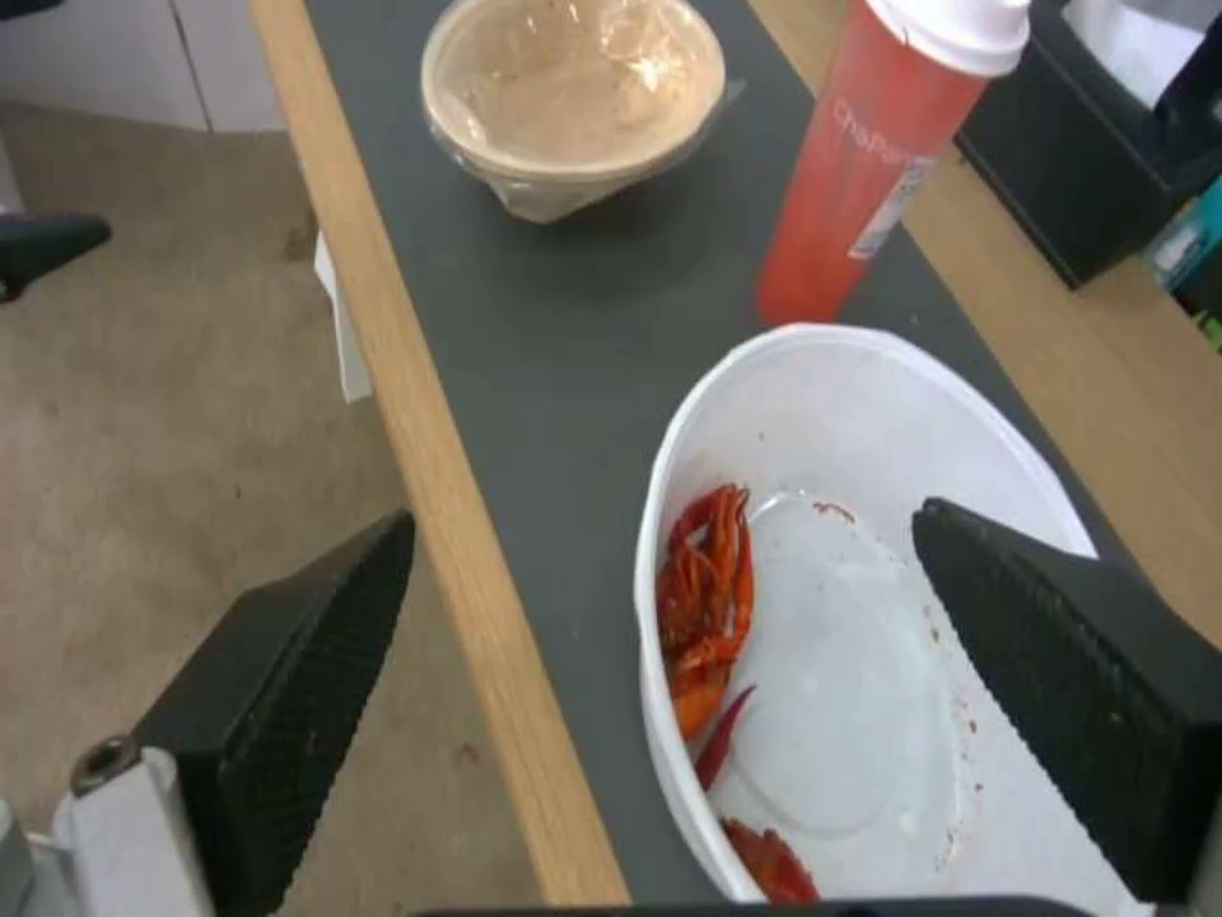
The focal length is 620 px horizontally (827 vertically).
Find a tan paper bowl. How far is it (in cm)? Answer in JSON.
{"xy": [573, 97], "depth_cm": 45.0}
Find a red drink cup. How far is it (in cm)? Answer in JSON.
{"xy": [880, 166], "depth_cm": 33.0}
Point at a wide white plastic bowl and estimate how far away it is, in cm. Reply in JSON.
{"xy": [866, 636], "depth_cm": 36.0}
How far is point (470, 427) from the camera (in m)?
0.356
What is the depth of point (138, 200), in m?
1.232
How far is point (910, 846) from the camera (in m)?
0.320
